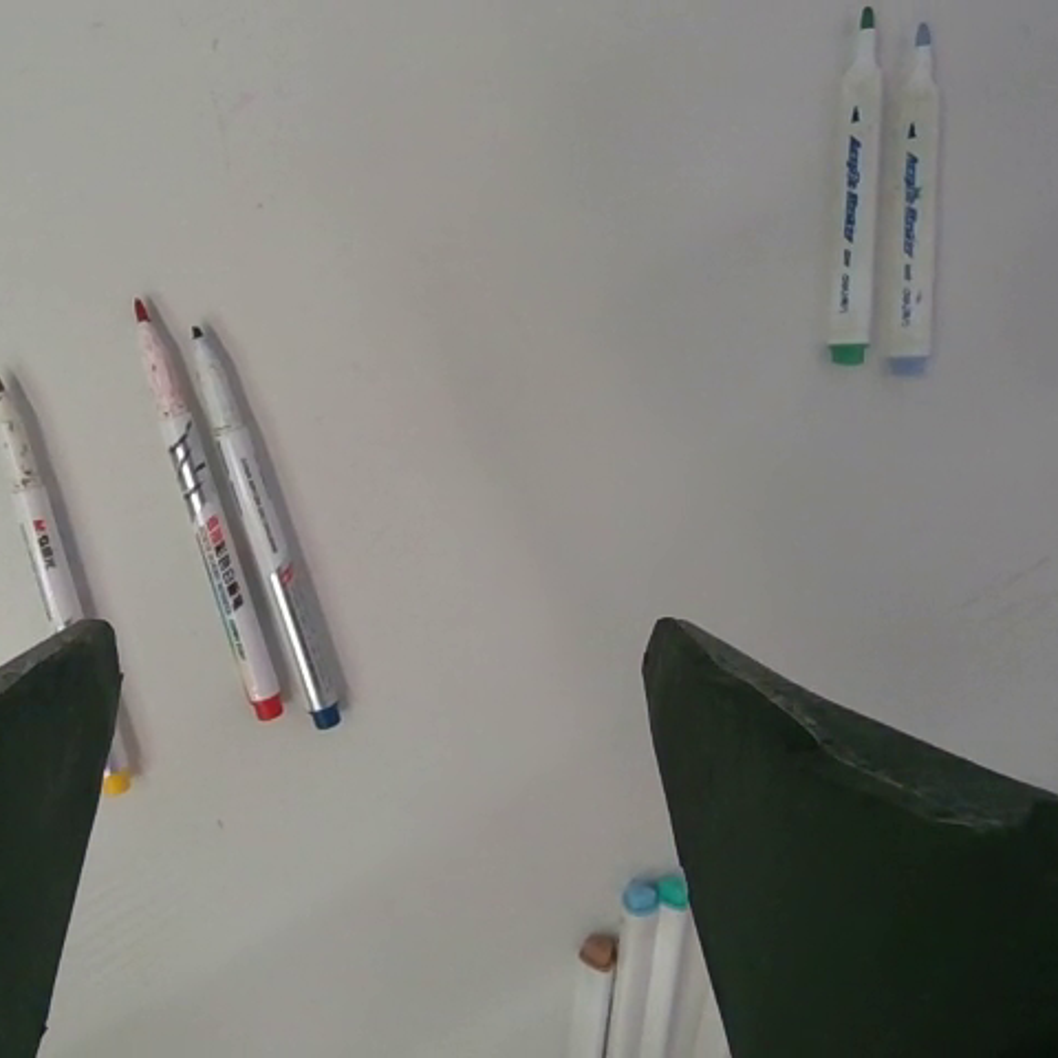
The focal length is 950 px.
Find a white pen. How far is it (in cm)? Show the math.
Location: (258, 516)
Edge pixels: (192, 332), (335, 724)
Size in pixels = √((335 - 192)² + (724 - 332)²) = 417 px
Actual size ≈ 13.0 cm
Distance from the camera = focal length × actual size / size in pixels = 950 × 13.0 / 417 = 29.6 cm
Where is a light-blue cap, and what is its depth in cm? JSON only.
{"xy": [642, 893], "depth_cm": 33.8}
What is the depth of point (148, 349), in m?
0.28
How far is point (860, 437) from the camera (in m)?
0.33
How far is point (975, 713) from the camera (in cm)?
35.3
